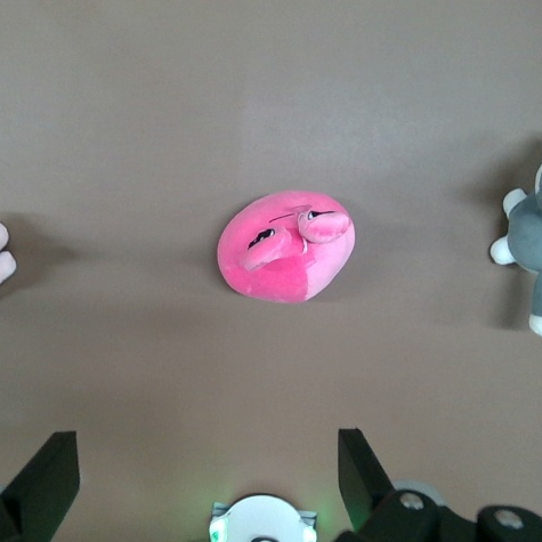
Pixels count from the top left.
I need the width of the pink toy at (x=282, y=250).
=> 0.186 m.
distance from camera to the pink toy at (x=282, y=250)?
=> 0.499 m.
